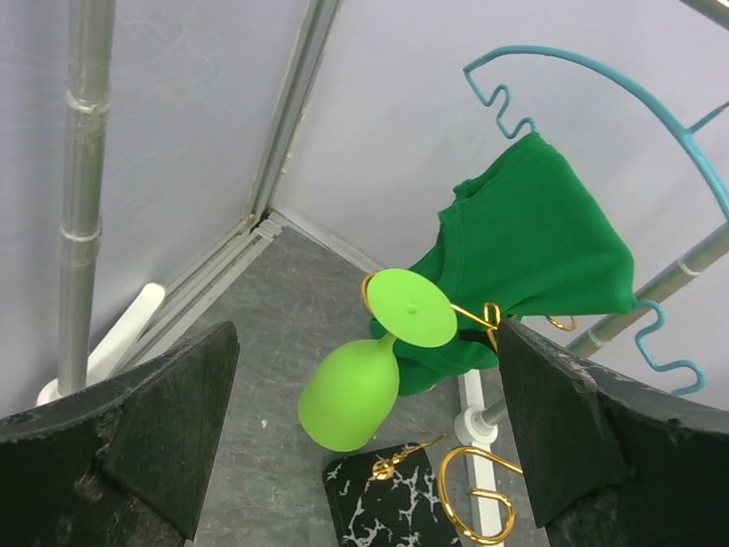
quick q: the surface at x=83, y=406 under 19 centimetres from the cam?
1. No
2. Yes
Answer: 2
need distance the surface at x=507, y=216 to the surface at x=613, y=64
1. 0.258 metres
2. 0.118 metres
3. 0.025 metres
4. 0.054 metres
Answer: 1
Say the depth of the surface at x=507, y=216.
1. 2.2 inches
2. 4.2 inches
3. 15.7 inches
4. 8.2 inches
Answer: 3
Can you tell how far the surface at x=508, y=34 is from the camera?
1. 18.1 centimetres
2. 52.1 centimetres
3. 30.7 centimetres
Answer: 2
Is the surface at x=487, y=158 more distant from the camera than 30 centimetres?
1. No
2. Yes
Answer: 2
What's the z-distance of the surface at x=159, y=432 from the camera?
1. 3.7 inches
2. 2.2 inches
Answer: 1
